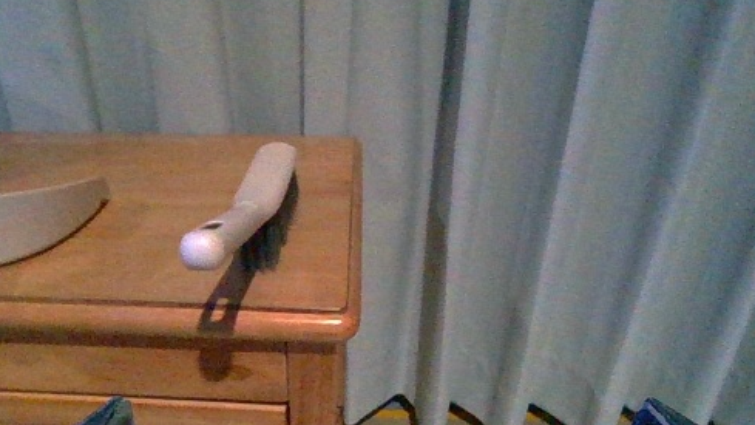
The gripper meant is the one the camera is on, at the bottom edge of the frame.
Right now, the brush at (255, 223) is 327 mm from the gripper tips.
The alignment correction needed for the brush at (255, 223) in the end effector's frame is 59 mm left and 104 mm down.
